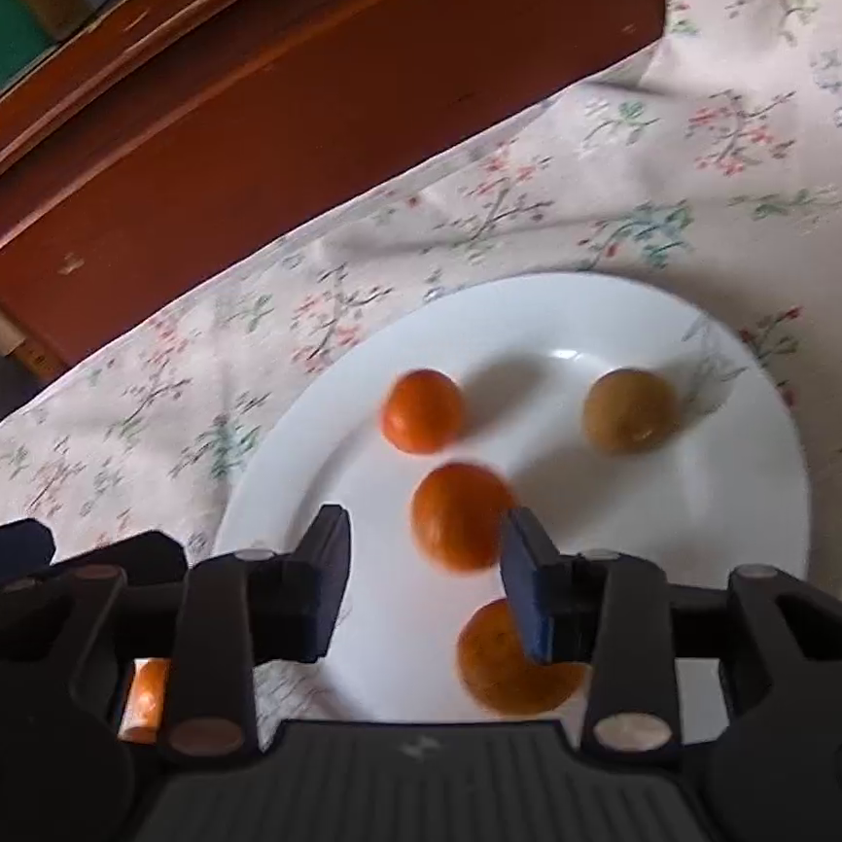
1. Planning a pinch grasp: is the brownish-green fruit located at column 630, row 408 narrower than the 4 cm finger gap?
Yes.
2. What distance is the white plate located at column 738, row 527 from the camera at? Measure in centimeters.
18.3 cm.
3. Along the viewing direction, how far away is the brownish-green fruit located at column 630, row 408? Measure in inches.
8.2 in.
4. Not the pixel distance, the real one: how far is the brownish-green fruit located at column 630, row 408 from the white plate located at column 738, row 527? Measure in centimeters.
4.8 cm.
